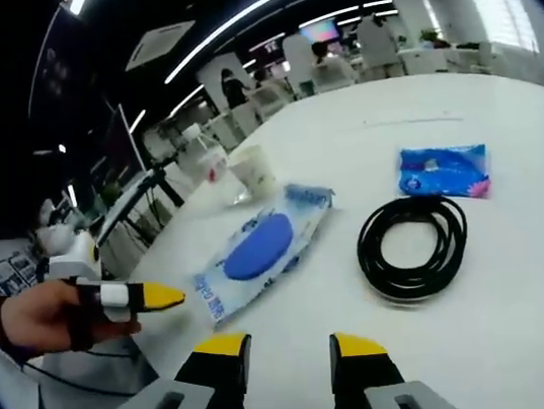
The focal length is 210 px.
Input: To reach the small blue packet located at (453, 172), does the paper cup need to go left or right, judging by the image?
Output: right
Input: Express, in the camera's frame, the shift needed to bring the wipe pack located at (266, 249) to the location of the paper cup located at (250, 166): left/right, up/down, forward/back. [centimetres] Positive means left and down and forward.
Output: (3.3, -12.8, 7.1)
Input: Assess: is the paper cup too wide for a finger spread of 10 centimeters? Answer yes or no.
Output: no
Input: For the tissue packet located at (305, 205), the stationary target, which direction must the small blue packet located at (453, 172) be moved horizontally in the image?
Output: left
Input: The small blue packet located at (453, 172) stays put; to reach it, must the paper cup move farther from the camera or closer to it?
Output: closer
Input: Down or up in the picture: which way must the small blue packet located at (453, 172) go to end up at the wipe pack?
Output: down
